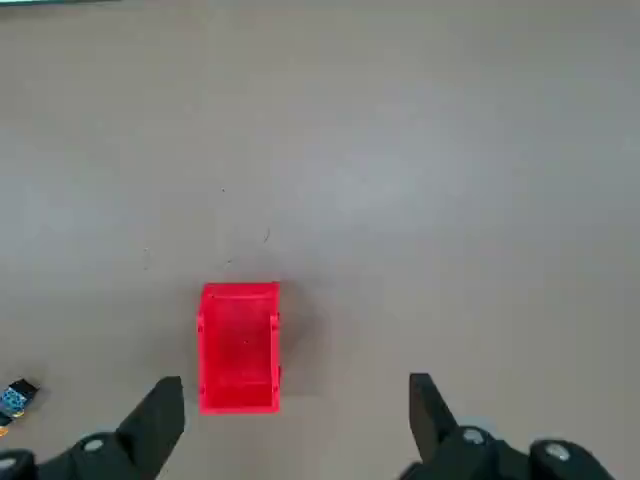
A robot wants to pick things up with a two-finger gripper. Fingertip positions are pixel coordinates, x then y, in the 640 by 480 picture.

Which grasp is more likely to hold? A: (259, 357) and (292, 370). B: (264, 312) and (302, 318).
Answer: A

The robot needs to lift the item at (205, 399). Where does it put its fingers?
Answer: [[189, 347], [225, 346]]

